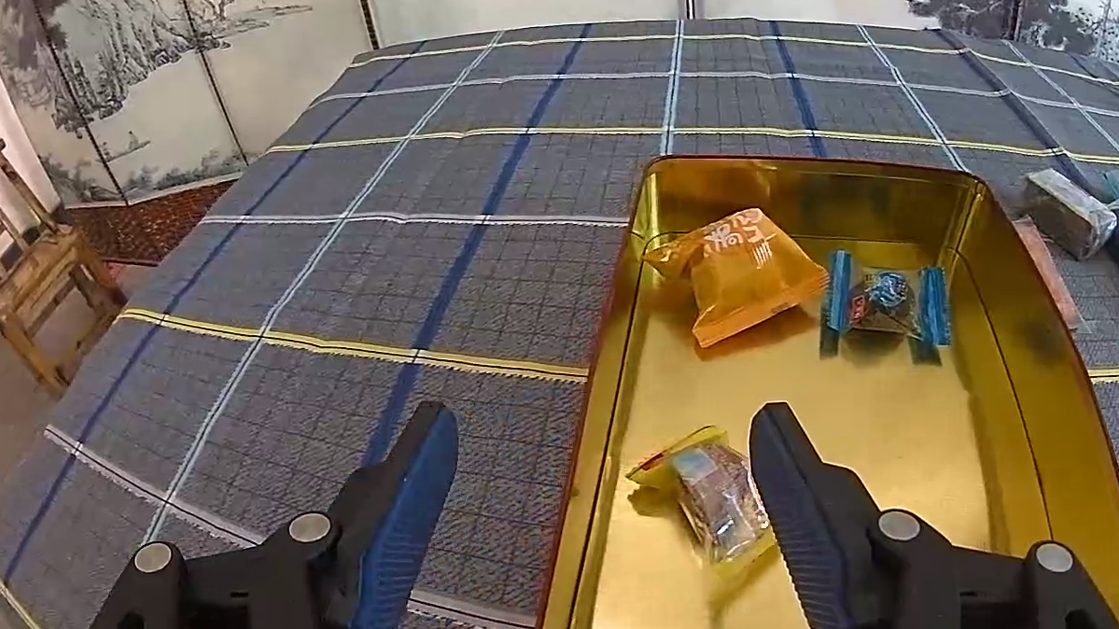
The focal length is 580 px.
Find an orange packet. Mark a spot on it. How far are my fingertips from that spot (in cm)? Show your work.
Where the fingertips would meet: at (602, 415), depth ≈ 13.1 cm
Orange packet: at (738, 273), depth ≈ 24.1 cm
Forward = object depth - fingertip depth = 24.1 - 13.1 = 11.0 cm
Right of the fingertips ≈ 5.8 cm
Down from the fingertips ≈ -3.1 cm
Total distance = sqrt(forward^2 + right^2 + down^2) = sqrt(11.0^2 + 5.8^2 + (-3.1)^2) = 12.8 cm
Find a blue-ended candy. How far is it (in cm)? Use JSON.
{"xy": [883, 303], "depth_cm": 22.6}
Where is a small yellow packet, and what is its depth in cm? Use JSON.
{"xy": [710, 493], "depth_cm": 16.9}
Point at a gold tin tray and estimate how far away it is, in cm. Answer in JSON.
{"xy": [1065, 395], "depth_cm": 15.9}
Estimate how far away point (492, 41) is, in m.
0.621
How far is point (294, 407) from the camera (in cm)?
23.9
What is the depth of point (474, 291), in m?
0.290
